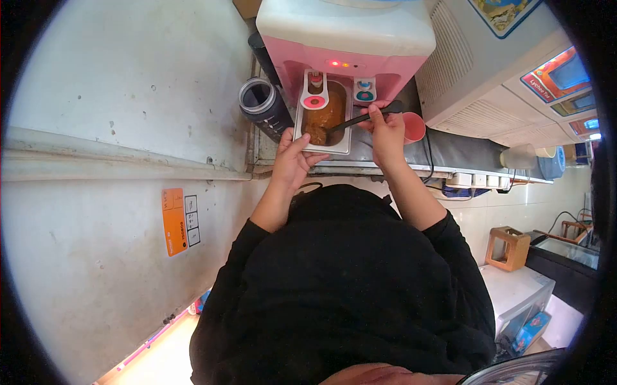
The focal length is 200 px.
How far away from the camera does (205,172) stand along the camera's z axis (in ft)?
1.042

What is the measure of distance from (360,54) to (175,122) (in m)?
0.320

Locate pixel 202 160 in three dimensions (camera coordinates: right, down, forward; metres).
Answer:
(-0.216, -0.064, 0.378)

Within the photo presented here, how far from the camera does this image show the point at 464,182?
0.501 m

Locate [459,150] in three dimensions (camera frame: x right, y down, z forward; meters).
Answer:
(0.493, -0.129, 0.479)

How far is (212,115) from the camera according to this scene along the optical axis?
1.320 ft

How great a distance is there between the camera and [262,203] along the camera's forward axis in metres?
0.386

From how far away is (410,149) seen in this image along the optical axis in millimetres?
515

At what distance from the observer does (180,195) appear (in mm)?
312

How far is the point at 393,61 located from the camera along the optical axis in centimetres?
23.1

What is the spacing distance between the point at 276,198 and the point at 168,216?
0.204 metres

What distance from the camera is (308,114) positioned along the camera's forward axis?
419 millimetres

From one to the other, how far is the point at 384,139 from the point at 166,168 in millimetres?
331

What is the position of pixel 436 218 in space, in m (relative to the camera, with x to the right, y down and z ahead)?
(0.239, 0.050, 0.300)

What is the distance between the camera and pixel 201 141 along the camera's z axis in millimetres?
370

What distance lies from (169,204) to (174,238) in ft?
0.196

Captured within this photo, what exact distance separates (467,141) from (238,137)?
716mm

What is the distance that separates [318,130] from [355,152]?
0.183 metres
